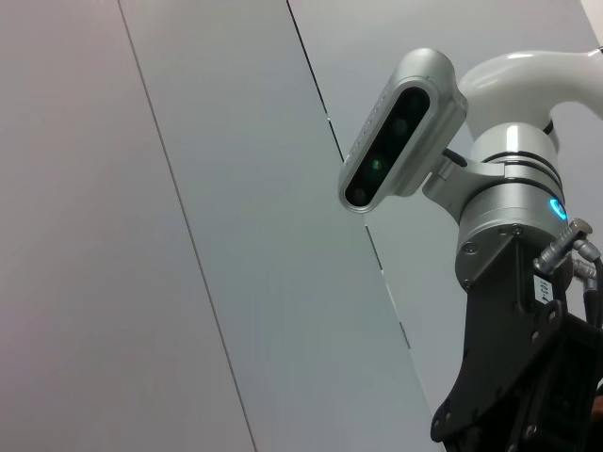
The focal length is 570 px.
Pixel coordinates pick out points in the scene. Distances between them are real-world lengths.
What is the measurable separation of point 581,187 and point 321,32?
0.413m

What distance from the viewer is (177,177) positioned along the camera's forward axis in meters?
0.580

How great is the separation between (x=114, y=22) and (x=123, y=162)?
0.154 metres

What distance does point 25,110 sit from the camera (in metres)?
0.474

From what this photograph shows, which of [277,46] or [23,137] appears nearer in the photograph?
[23,137]

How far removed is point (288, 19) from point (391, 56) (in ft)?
0.524

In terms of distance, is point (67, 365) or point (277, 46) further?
point (277, 46)

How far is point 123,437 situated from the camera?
0.452 meters

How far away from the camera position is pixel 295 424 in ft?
2.000

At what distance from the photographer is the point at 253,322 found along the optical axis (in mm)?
605

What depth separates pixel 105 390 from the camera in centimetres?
45.3

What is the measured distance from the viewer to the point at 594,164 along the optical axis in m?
0.768

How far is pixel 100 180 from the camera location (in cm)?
50.8

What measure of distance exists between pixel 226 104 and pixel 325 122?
0.658 feet

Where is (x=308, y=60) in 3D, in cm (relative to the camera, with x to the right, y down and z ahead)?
(1.9, -24.5, 83.8)

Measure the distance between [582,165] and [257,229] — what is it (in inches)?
17.71

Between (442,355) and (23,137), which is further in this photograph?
(442,355)

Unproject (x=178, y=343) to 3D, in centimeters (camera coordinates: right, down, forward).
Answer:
(-10.5, 10.4, 52.0)

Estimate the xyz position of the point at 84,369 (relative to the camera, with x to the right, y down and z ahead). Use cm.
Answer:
(-16.2, 10.9, 44.5)

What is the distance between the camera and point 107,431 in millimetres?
444

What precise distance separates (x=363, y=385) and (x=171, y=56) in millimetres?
453
